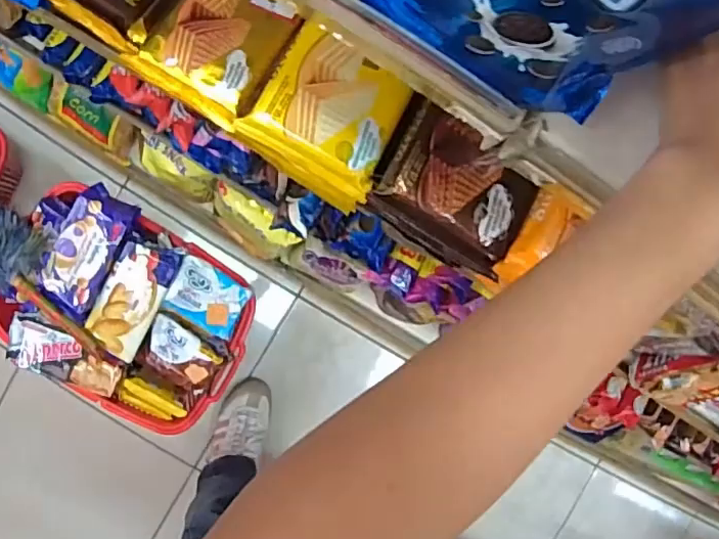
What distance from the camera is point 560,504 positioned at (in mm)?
1313

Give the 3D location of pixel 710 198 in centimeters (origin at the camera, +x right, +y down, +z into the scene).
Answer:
(13.0, -2.5, 20.7)

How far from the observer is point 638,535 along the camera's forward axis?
1.36 m

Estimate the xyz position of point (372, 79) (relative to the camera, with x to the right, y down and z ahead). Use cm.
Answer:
(0.9, -12.6, 40.7)

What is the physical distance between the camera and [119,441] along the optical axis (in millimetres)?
1022

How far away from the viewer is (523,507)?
1339 millimetres

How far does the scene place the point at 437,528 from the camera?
0.21m

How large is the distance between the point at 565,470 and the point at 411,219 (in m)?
1.13

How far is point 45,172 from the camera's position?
1.07 metres

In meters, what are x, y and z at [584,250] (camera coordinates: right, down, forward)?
(0.080, -0.006, 0.216)

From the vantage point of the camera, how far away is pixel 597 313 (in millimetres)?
203

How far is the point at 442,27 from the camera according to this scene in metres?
0.24

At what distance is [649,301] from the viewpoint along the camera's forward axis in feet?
0.68
